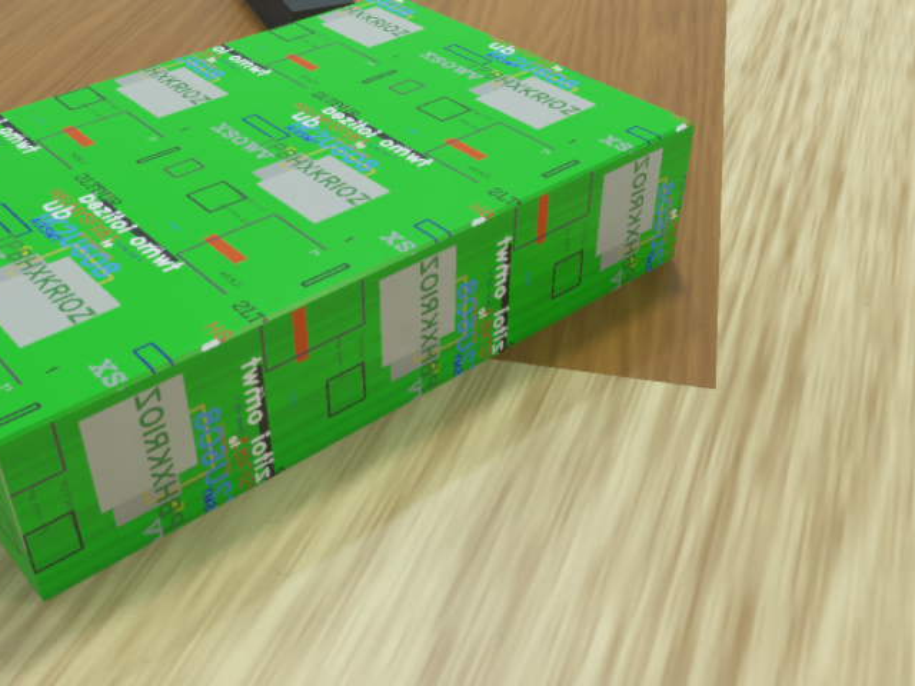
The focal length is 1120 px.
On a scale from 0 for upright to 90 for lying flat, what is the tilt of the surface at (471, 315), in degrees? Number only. 0
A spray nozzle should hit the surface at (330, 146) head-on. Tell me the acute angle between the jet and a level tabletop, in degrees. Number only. 90
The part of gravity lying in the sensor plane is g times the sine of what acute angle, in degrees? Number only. 53
